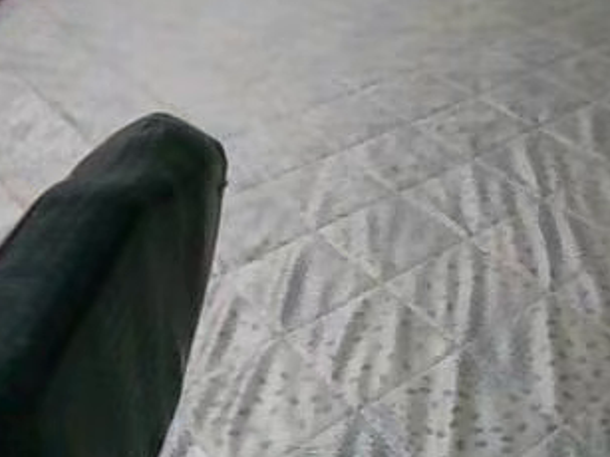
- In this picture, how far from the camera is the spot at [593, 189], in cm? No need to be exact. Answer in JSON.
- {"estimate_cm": 74}
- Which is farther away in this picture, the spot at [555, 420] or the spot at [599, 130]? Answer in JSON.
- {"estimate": "spot at [599, 130]"}
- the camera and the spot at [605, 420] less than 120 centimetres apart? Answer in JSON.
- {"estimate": true}
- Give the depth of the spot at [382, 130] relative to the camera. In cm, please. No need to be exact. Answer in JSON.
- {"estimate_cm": 86}
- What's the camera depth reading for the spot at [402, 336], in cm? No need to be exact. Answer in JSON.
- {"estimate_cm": 63}
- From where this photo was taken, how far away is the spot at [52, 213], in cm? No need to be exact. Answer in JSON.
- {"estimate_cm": 8}
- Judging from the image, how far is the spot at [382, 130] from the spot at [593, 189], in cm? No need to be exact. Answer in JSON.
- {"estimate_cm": 24}
